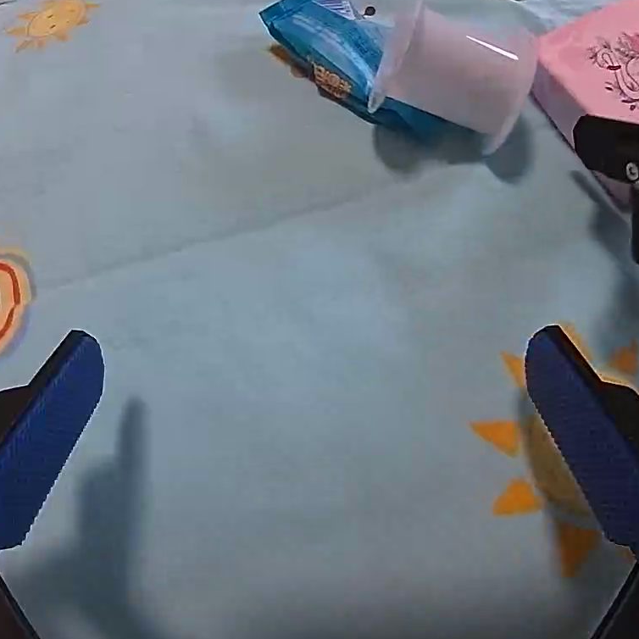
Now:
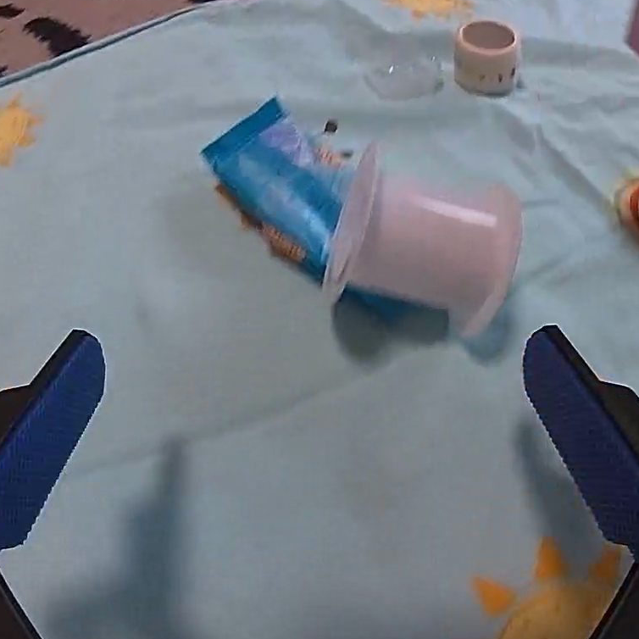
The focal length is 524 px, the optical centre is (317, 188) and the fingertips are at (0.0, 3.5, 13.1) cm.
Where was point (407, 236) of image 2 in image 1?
[443, 53]
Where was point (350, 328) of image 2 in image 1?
[388, 148]
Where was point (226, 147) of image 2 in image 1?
[281, 10]
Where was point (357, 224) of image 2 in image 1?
[399, 46]
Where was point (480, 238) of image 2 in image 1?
[504, 67]
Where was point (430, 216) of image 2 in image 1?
[462, 43]
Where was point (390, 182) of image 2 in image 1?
[430, 15]
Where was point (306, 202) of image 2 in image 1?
[353, 47]
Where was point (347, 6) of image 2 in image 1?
out of view
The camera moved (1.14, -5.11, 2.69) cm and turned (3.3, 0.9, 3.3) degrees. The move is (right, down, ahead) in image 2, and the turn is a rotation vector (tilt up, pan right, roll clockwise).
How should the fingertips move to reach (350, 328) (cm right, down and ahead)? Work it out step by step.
Match in image 1: (388, 148)
Lens distortion: small
Without the rotation = (388, 148) rotated by (-3.3, -0.9, -3.3) degrees = (378, 175)
Disparity in y = 175 - 328 = -153 px
Pixels from centre = 175 - 188 = -13 px
Depth = (focal length · move down - pixels from centre · move ahead) / disparity = (524 · (-5.11) - (-13) · 2.69) / (-153) = (-2677.64 - (-34.97)) / (-153) = -2642.67 / (-153) = 17.3 cm
Right of the camera ≈ 1.1 cm
Down from the camera ≈ 4.8 cm
Offset = (right, down, depth) - fingertips = (1.1, 4.8, 17.3) - (0.0, 3.5, 13.1) = (1.1, 1.3, 4.2) cm
If I closed now, would that point be between the fingertips? no
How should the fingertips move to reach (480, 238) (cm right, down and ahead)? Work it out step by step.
Match in image 1: (504, 67)
Lens distortion: too large to triangulate
Depth ≈ 14.0 cm
Right of the camera ≈ 4.5 cm
Down from the camera ≈ 1.4 cm
Offset = (right, down, depth) - fingertips = (4.5, 1.4, 14.0) - (0.0, 3.5, 13.1) = (4.5, -2.1, 0.9) cm
If I closed now, would that point be between the fingertips? maybe
